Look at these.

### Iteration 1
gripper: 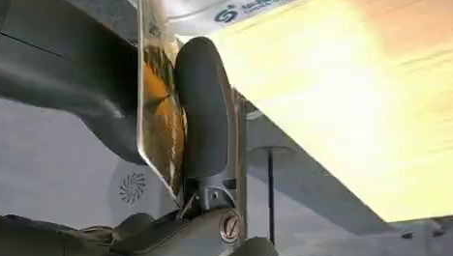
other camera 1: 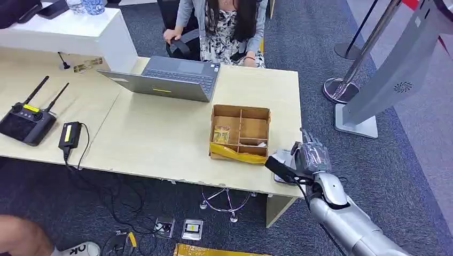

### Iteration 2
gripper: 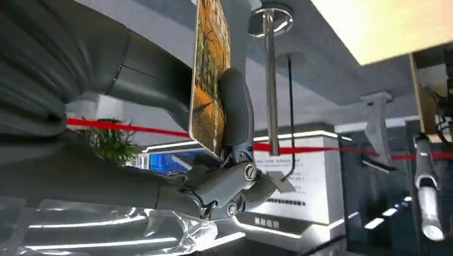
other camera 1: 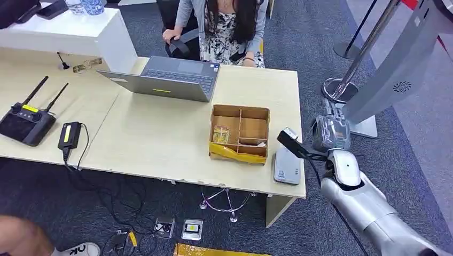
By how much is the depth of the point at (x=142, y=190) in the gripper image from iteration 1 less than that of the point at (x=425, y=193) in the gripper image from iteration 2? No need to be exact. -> 22 centimeters
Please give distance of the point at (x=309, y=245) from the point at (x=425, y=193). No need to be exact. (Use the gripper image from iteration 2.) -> 384 centimeters
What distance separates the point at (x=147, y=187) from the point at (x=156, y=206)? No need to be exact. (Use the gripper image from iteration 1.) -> 7 centimeters
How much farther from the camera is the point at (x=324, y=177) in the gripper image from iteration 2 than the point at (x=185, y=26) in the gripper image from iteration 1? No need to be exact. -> 462 centimeters
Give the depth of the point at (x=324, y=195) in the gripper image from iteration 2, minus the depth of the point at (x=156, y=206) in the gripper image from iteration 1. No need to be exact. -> 361 centimeters
